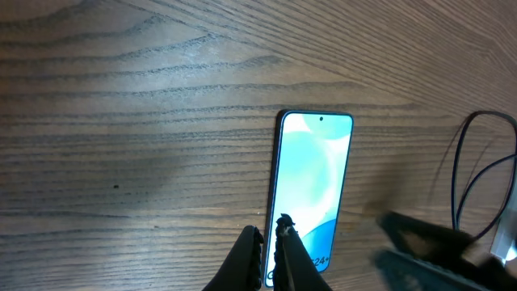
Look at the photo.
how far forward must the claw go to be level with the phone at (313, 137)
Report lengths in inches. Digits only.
4.9
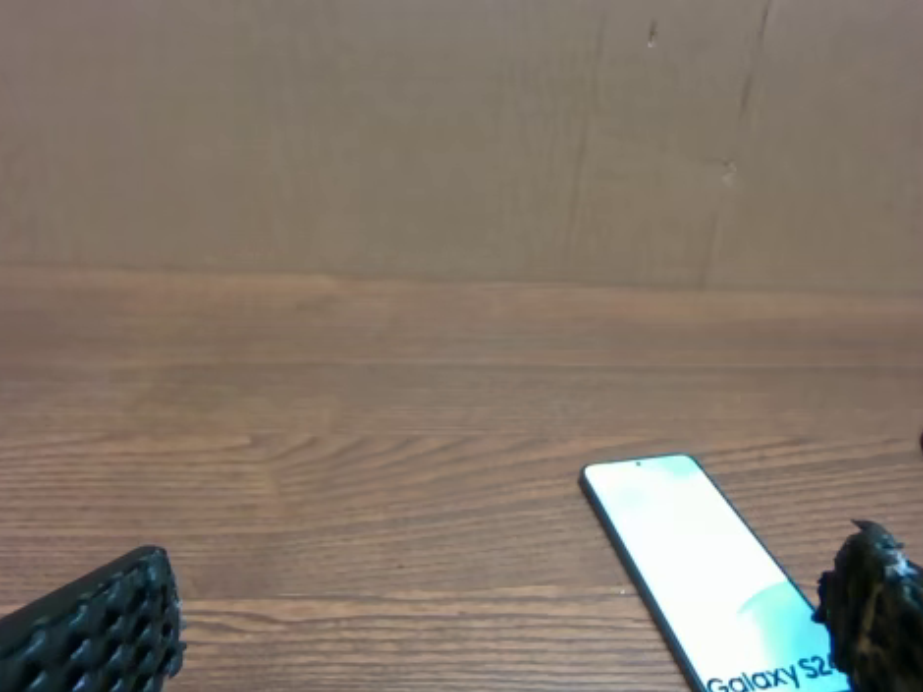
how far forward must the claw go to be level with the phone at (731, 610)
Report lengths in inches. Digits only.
5.6
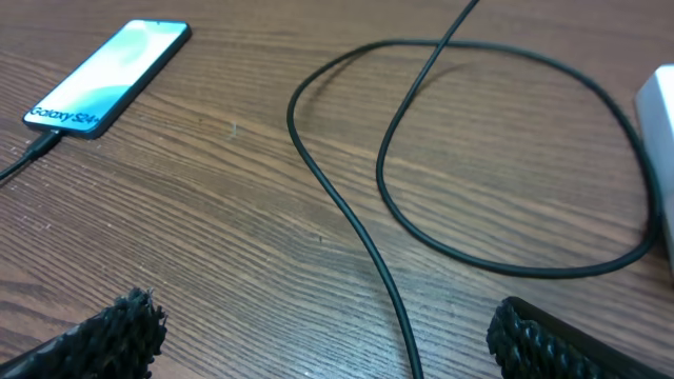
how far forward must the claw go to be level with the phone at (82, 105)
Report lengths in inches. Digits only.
8.5
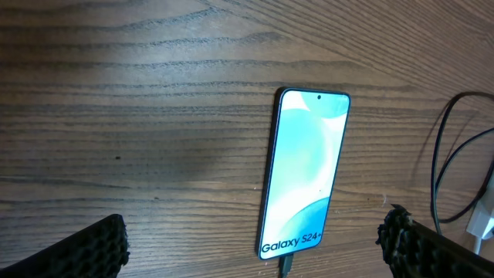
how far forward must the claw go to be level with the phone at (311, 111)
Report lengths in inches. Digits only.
4.9
